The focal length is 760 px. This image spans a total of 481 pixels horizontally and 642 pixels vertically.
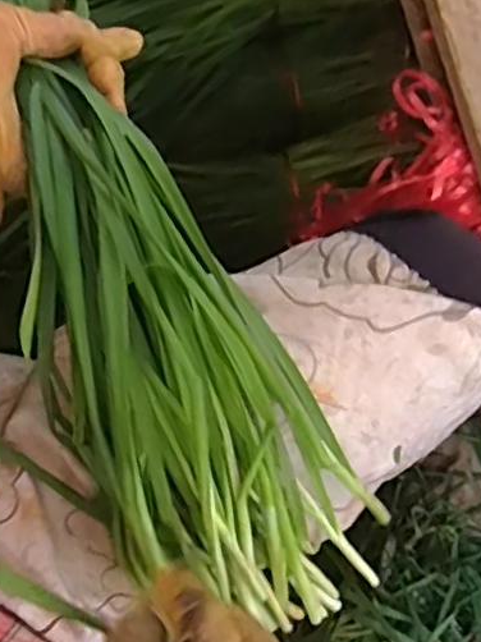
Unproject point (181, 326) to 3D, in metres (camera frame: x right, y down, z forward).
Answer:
(-0.025, 0.004, 0.315)

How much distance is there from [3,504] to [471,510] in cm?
54.5

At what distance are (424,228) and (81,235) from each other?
0.173 meters

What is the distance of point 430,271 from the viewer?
367 mm

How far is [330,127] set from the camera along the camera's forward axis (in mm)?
703

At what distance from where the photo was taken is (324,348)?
0.358 metres

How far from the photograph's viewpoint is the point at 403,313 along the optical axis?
35.9 centimetres

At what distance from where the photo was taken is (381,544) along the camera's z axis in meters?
0.645

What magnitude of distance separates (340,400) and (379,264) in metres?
0.067

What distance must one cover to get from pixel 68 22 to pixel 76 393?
0.576ft

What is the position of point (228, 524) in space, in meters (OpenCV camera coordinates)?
(-0.005, 0.086, 0.310)

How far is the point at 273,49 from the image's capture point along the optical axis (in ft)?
2.378

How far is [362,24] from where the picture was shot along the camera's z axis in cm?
73.0

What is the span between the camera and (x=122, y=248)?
31.7 centimetres

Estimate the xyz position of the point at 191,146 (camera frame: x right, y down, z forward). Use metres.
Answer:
(-0.045, -0.150, 0.690)

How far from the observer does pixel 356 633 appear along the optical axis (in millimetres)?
585

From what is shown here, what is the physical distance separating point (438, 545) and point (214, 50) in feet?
1.601
